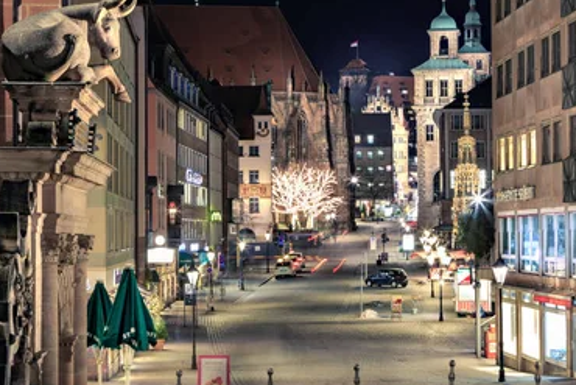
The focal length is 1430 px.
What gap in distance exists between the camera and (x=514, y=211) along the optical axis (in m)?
45.7

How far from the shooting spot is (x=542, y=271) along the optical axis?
138 ft

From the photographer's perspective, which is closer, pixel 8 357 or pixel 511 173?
pixel 8 357

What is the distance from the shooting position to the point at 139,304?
2310 centimetres

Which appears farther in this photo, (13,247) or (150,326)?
(150,326)

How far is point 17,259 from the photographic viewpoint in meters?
13.5

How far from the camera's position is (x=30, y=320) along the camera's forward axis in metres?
14.3

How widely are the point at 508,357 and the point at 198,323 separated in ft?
63.3

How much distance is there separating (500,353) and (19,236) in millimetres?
23590

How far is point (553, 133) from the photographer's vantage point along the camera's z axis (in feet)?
135

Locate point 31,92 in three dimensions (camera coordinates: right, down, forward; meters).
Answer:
(-2.53, -0.99, 14.27)

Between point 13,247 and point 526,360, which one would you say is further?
point 526,360

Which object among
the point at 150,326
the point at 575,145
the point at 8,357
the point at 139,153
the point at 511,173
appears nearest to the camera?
the point at 8,357

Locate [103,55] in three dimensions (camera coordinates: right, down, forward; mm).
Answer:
(-1981, -1473, 15457)

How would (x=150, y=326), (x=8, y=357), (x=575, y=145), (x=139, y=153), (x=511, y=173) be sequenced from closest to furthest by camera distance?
(x=8, y=357) < (x=150, y=326) < (x=575, y=145) < (x=511, y=173) < (x=139, y=153)

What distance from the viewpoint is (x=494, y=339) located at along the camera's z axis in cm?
4290

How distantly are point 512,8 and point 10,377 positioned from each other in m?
34.5

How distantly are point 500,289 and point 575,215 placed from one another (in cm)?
492

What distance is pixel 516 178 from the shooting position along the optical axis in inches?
1789

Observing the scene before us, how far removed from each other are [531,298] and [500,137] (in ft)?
26.1

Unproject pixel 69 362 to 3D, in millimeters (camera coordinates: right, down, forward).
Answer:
(-2526, 1962, 16666)

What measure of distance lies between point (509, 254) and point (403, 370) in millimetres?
9493

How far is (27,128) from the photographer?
14188 mm
